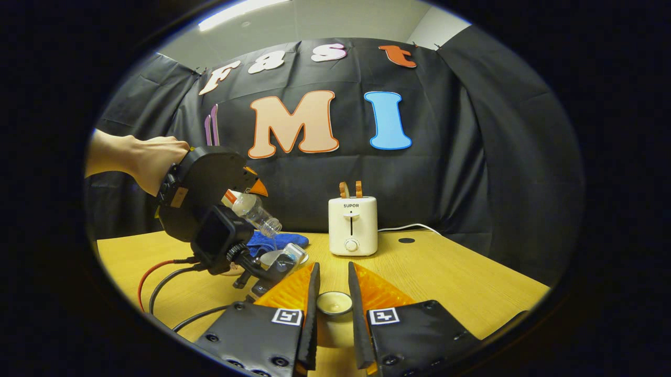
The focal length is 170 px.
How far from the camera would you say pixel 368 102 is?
600mm

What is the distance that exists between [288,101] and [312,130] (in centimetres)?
21.0

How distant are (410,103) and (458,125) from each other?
0.791ft

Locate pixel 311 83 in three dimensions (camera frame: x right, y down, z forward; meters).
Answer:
(-0.114, -0.576, 0.609)

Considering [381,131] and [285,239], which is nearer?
[285,239]

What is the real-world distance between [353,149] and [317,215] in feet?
1.104

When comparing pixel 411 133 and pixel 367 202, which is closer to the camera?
pixel 367 202

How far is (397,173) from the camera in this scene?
603 mm

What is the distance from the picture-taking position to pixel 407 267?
0.314m

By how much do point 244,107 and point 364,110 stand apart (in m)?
0.571

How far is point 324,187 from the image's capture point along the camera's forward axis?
2.128 ft

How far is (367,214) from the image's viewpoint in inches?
15.64

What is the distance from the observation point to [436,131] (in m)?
0.557

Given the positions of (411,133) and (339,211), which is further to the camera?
(411,133)

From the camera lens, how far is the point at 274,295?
77 millimetres

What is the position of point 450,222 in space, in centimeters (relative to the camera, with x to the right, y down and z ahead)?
(49.1, 14.5, 58.1)

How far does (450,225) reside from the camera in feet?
1.917

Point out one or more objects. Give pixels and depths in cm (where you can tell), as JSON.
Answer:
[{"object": "bottle", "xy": [255, 211]}, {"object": "yellow wooden table", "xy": [445, 277], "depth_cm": 23.0}, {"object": "cream toaster", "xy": [352, 225], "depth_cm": 40.1}, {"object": "small cream teacup lid", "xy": [333, 303], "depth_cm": 8.8}]
